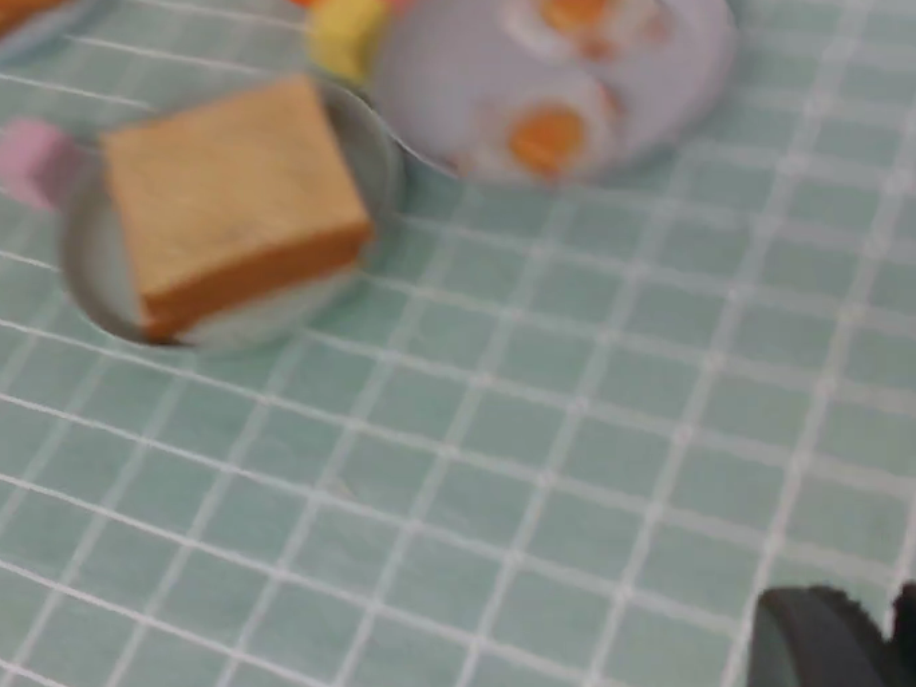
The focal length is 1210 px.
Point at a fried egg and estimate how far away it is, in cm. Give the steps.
Position in the image: (544, 138)
Endpoints: (461, 162), (622, 114)
Apparent span = √((622 − 461)² + (162 − 114)²) = 168 px
Real span ≈ 8.5 cm
Distance from the camera = focal length × real span ÷ apparent span = 1210 × 8.5 ÷ 168 = 61.2 cm
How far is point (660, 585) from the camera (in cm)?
49.4
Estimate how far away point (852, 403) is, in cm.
51.7
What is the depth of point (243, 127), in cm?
63.3
